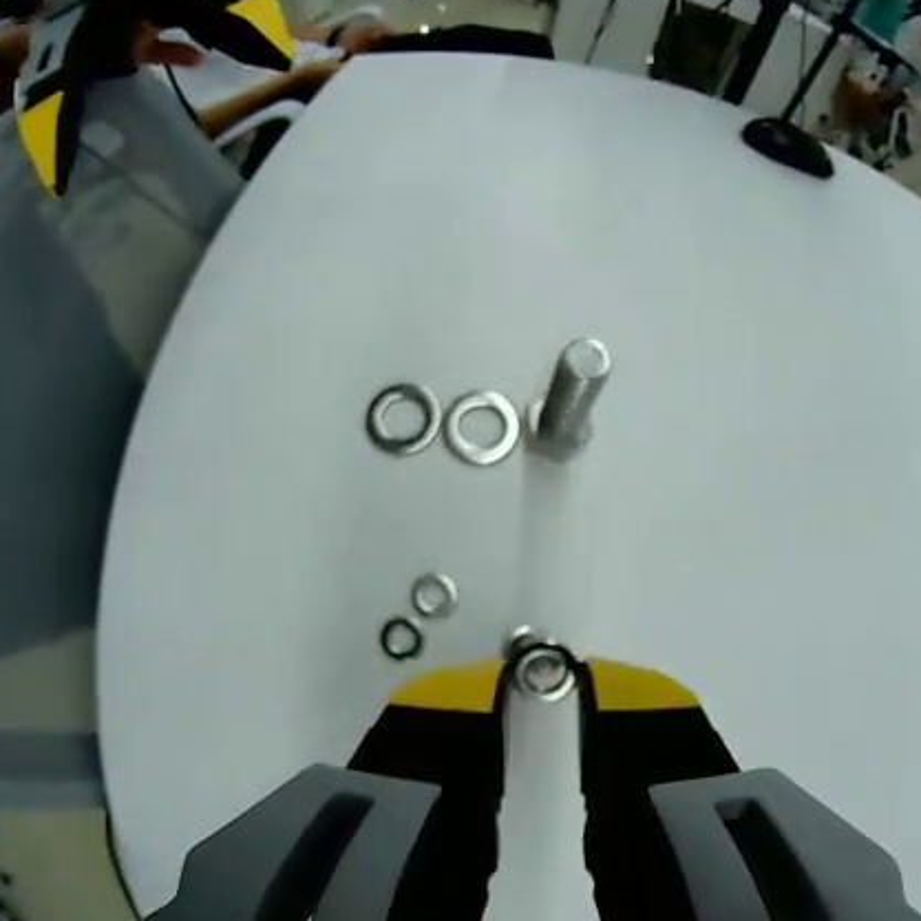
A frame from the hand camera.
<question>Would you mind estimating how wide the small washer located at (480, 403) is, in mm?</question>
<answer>The span of the small washer located at (480, 403) from edge to edge is 35 mm.</answer>
